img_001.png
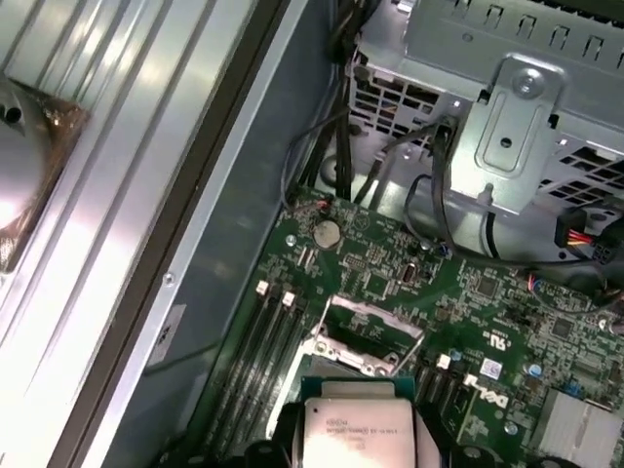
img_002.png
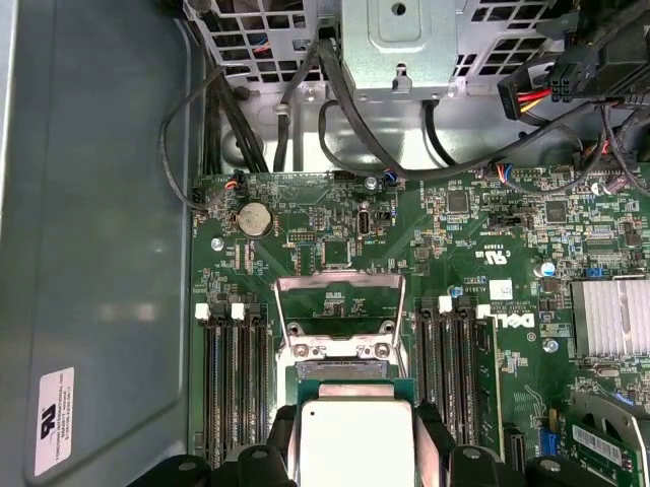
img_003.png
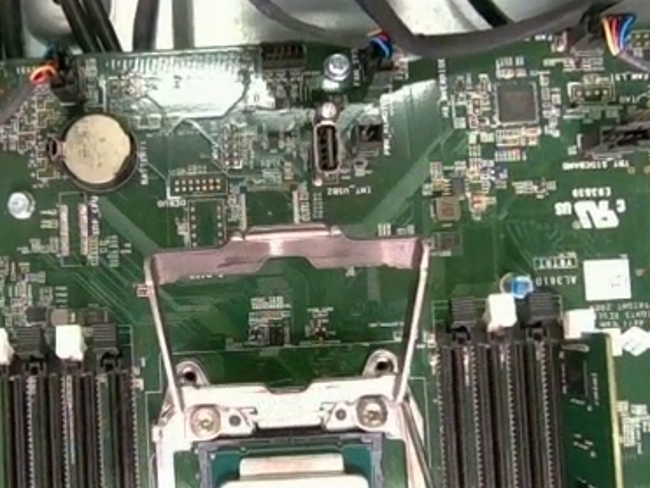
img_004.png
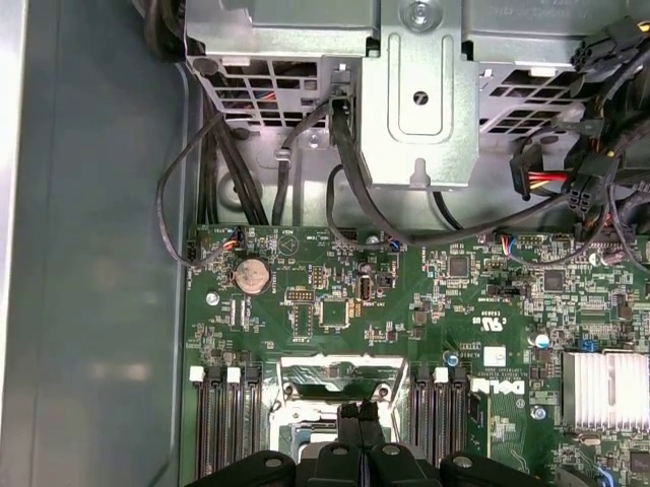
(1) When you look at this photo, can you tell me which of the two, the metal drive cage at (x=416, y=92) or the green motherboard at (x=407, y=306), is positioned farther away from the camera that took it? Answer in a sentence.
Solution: Of the metal drive cage at (x=416, y=92) and the green motherboard at (x=407, y=306), the one sitting further away is the green motherboard.
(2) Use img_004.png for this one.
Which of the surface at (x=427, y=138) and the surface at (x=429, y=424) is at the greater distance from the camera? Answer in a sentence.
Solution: Of the two, the surface at (x=427, y=138) and the surface at (x=429, y=424), the farther is the surface at (x=429, y=424).
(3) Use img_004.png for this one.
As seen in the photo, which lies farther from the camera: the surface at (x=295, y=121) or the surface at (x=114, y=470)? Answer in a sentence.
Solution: Of the pair the surface at (x=295, y=121) and the surface at (x=114, y=470), the one farther out is the surface at (x=295, y=121).
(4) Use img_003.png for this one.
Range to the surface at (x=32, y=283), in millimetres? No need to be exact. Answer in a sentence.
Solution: The surface at (x=32, y=283) appears at a camera distance of 194 millimetres.
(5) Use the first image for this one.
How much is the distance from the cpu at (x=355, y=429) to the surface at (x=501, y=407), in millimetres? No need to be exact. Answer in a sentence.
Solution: Measured in 3D, the distance from the cpu at (x=355, y=429) to the surface at (x=501, y=407) is 180 millimetres.
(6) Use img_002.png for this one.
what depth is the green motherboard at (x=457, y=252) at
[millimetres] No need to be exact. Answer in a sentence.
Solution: The camera sees the green motherboard at (x=457, y=252) at a depth of 239 millimetres.
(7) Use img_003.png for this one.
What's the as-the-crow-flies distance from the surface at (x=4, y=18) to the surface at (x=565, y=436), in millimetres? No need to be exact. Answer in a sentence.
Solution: The estimated distance from the surface at (x=565, y=436) to the surface at (x=4, y=18) is 210 millimetres.
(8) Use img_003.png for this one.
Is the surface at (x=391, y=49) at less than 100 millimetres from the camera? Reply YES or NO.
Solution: NO
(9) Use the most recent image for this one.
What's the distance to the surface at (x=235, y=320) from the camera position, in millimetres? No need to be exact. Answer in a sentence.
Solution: The depth of the surface at (x=235, y=320) is 238 millimetres.
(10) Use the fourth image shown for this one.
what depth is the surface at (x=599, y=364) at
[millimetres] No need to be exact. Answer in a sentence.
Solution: The surface at (x=599, y=364) lies at roughly 228 millimetres from the camera.
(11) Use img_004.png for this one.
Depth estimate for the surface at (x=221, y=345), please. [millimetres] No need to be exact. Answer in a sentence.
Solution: Looking through the camera, the surface at (x=221, y=345) is about 237 millimetres away.
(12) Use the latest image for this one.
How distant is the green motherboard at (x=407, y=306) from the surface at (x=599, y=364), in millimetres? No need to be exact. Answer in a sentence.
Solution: As the crow flies, the surface at (x=599, y=364) to the green motherboard at (x=407, y=306) is 114 millimetres.
